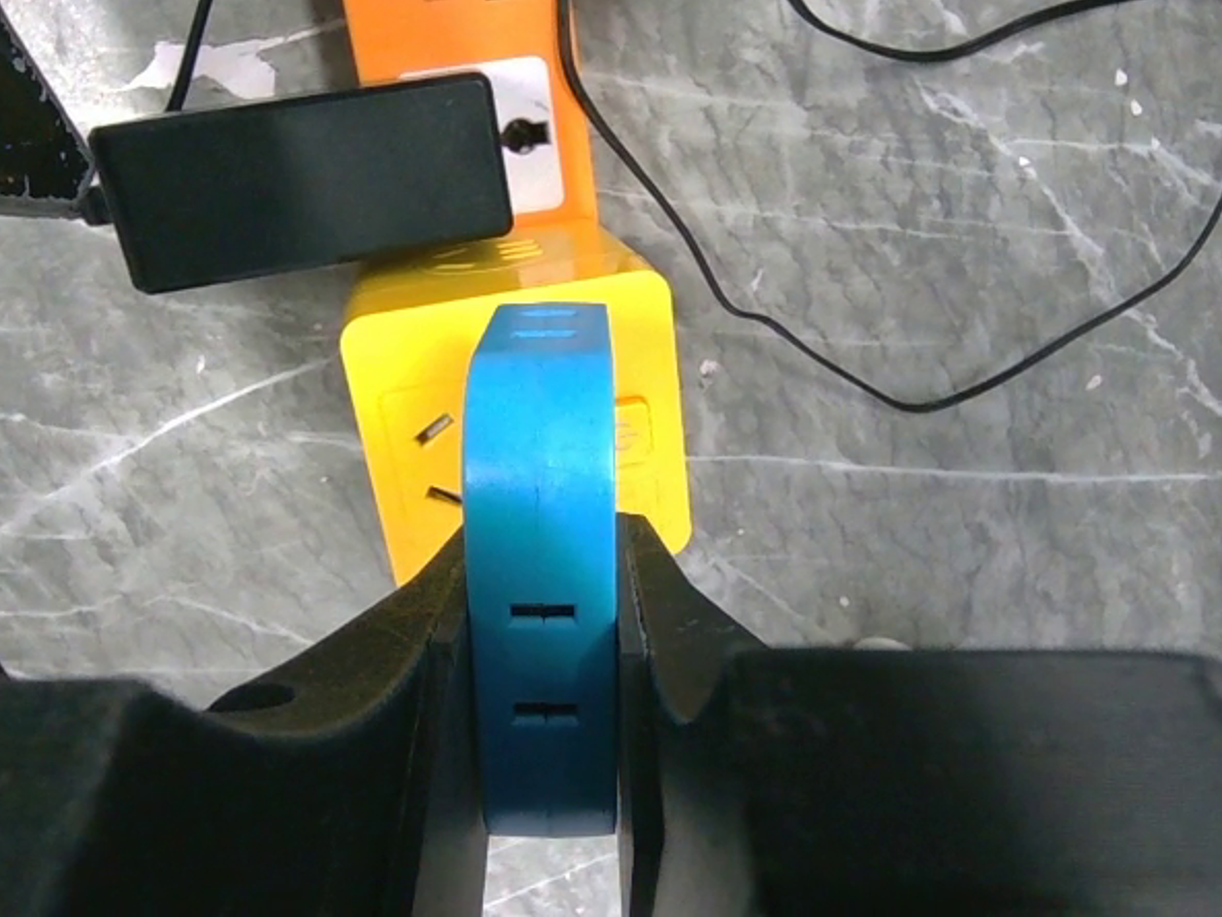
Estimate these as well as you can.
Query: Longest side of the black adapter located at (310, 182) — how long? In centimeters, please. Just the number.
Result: 7.0
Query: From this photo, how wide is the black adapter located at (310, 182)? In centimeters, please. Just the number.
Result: 2.9
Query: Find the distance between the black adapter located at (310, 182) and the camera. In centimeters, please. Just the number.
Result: 15.9
